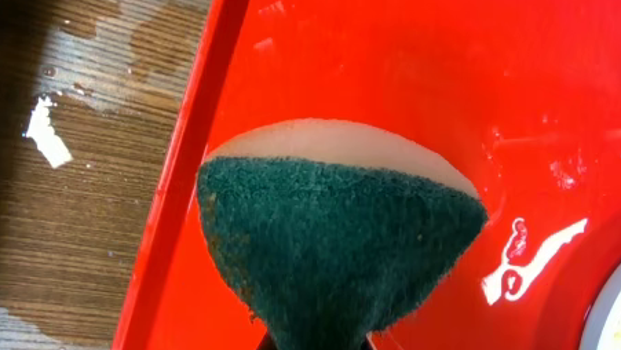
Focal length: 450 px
what is distance between the surface at (x=53, y=229) and the surface at (x=10, y=312)
Report lengths in m.
Answer: approximately 0.038 m
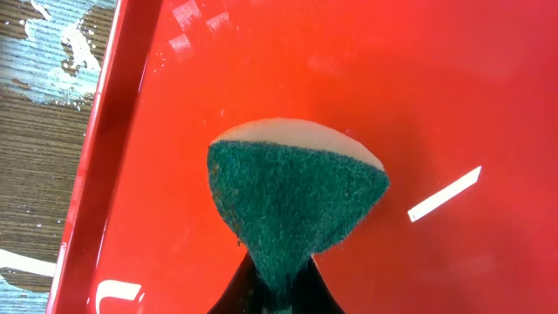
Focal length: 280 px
what is distance between the surface at (x=246, y=174) and the surface at (x=438, y=190)
Report lengths in m.
Answer: approximately 0.151 m
